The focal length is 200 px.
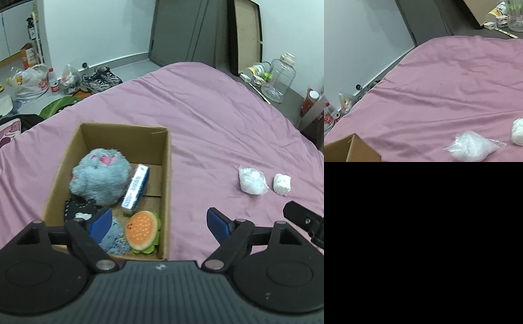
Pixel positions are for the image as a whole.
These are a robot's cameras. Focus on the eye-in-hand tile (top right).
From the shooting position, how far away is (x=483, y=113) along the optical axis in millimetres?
367

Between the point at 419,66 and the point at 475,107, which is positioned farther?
the point at 419,66

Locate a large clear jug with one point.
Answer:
(521, 7)

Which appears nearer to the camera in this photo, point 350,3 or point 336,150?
point 336,150

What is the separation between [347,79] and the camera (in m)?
1.50

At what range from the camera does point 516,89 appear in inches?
15.07

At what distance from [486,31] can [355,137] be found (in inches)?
24.73

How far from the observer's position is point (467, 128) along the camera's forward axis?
0.35 meters

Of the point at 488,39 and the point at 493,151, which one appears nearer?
the point at 493,151

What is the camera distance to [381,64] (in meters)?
1.68

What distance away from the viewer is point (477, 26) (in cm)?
79.4

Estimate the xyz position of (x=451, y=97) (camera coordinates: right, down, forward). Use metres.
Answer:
(0.062, 0.037, 0.443)

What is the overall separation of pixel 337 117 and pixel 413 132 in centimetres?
119.2

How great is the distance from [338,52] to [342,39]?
0.315ft

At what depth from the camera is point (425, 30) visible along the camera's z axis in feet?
5.40

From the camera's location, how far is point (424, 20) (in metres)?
1.57

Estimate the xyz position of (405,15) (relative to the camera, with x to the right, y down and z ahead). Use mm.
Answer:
(-165, -578, 1705)

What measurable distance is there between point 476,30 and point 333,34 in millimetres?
1056
